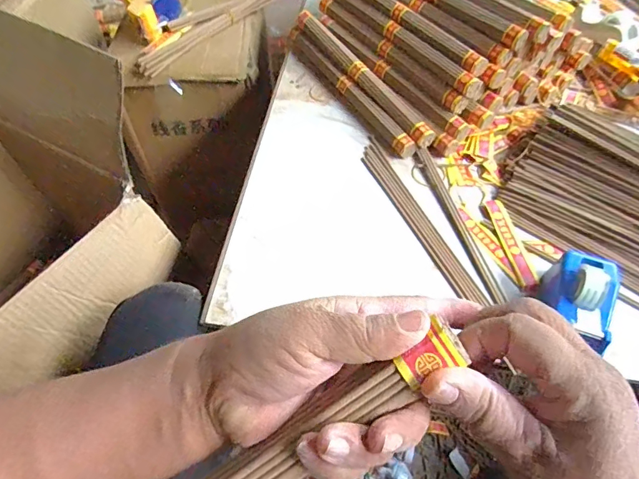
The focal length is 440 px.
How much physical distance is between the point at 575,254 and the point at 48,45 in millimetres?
801

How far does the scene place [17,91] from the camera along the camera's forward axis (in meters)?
0.705

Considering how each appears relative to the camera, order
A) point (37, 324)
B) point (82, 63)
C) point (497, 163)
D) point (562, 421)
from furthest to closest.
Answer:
1. point (82, 63)
2. point (497, 163)
3. point (37, 324)
4. point (562, 421)

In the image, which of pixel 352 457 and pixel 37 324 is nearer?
pixel 352 457

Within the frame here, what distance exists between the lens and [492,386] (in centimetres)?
18.0

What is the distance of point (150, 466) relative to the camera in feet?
0.704

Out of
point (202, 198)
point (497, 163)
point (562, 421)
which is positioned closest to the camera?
point (562, 421)

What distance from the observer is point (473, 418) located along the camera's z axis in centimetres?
17.9

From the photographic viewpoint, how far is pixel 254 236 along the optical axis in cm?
51.9

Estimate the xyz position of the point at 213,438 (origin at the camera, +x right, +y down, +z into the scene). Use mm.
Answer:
(-52, 97, 215)

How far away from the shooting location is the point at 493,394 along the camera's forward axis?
0.179m

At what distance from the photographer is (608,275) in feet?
1.368

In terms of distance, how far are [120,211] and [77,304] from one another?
122 millimetres

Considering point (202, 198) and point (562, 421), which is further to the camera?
point (202, 198)

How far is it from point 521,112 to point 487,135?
0.248 feet

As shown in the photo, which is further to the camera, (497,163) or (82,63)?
(82,63)

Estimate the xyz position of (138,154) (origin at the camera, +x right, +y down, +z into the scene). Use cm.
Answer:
(-35.5, -16.7, 86.4)

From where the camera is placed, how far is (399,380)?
0.604 feet

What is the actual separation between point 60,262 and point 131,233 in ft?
0.283

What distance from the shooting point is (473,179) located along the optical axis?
0.559 m

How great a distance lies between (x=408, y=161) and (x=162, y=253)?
0.350 m

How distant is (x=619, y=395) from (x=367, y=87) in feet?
1.738

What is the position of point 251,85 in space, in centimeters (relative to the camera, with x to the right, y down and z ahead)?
(-12.0, -27.4, 78.0)
